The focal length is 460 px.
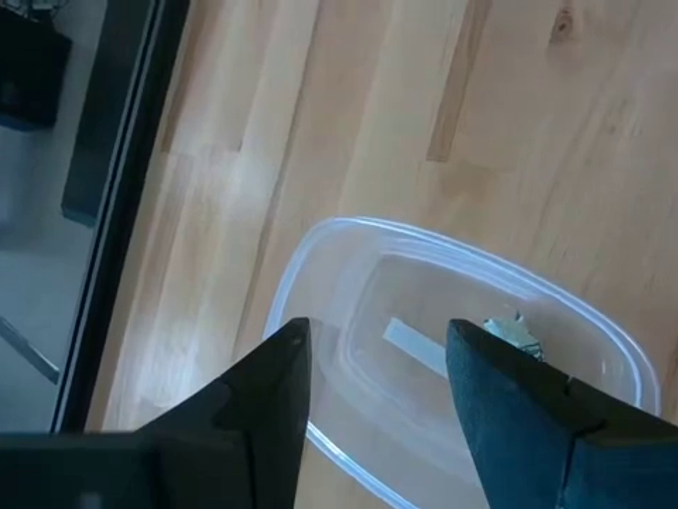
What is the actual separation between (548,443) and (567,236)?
144 mm

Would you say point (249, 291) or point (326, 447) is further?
point (249, 291)

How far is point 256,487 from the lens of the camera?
6.0 centimetres

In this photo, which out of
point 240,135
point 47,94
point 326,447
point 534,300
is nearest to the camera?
point 534,300

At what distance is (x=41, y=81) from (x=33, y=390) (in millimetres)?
1367

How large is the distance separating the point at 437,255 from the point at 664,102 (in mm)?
107

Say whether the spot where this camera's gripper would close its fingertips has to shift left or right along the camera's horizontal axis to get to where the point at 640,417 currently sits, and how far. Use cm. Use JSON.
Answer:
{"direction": "right", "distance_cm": 3.1}

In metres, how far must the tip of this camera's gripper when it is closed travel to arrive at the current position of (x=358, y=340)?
0.127

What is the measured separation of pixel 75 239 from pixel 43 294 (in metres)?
0.318

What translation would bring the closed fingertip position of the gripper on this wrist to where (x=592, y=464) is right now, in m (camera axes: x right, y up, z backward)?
(0.020, -0.005, 0.055)

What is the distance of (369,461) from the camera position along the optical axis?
22.2 cm

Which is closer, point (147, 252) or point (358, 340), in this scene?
point (358, 340)

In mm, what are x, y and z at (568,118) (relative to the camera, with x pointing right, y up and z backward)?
(97, 58, -194)

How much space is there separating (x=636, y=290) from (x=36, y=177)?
2484mm

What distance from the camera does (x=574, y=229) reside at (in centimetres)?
18.7

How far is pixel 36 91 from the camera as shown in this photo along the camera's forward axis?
2.036m

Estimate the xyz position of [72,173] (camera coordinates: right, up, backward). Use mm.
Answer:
(-1130, 345, -1932)

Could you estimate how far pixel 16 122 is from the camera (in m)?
2.026

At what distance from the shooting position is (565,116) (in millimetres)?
194

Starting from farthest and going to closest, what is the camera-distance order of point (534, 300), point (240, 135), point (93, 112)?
point (93, 112) → point (240, 135) → point (534, 300)

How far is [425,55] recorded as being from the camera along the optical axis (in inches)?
9.20

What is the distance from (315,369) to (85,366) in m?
0.219

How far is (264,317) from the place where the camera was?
26.9 cm

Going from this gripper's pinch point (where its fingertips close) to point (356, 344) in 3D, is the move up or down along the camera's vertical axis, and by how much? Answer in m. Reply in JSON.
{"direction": "down", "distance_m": 0.026}

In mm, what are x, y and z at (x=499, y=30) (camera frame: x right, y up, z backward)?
(75, 105, -215)

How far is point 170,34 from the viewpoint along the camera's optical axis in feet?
1.142

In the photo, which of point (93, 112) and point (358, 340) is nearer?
point (358, 340)
